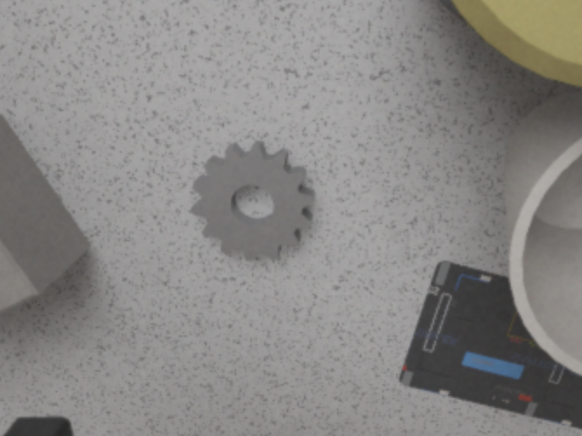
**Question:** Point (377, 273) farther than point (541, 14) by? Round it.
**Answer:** approximately 14 centimetres

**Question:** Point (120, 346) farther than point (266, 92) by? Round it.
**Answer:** approximately 4 centimetres

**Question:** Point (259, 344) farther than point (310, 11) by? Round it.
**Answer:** approximately 4 centimetres

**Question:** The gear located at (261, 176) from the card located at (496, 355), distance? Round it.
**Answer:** approximately 11 centimetres

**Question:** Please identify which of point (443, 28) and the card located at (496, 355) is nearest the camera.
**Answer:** point (443, 28)

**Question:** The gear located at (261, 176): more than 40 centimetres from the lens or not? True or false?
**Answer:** false

